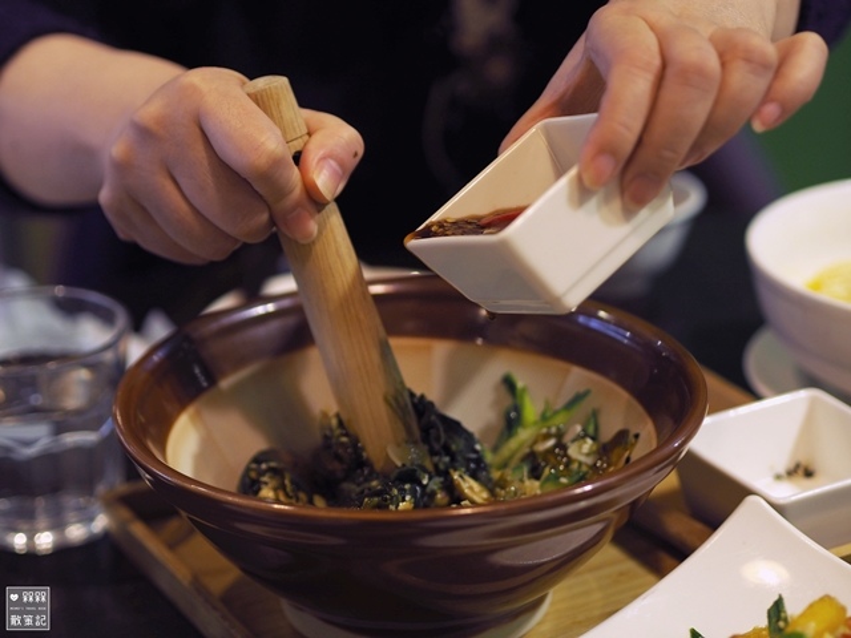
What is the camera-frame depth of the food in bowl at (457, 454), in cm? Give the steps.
Edge pixels: (251, 496), (632, 431)
Physical span across the view ≈ 13.5 cm
Apparent span = sqrt((632 - 251)^2 + (496 - 431)^2) = 387 px
Focal length ≈ 1720 px
Depth = focal length * physical span / apparent span = 1720 * 13.5 / 387 = 60.0 cm
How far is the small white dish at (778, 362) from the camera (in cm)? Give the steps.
Edge pixels: (760, 328), (809, 387)
Physical span across the view ≈ 3.3 cm
Apparent span = sqrt((809 - 760)^2 + (387 - 328)^2) = 77 px
Depth = focal length * physical span / apparent span = 1720 * 3.3 / 77 = 73.7 cm
